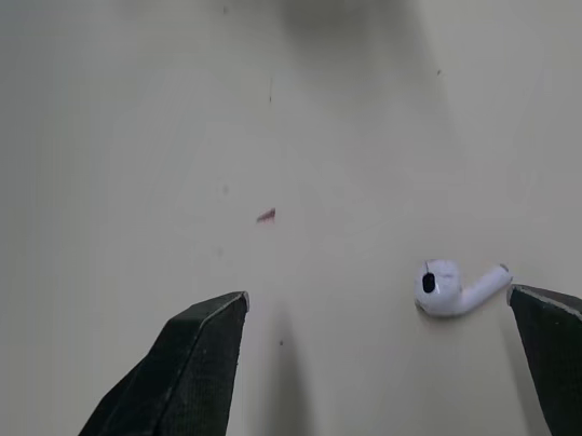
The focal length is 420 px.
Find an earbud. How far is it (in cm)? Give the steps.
Location: (452, 290)
Edges: (415, 286), (494, 293)
Size in the image = sqrt((494 - 415)**2 + (293 - 286)**2) = 79 px
True size ~ 2.4 cm
Distance from the camera = focal length * true size / size in the image = 420 * 2.4 / 79 = 12.8 cm
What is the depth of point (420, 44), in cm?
16.5
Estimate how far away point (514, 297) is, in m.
0.100
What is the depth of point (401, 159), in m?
0.148
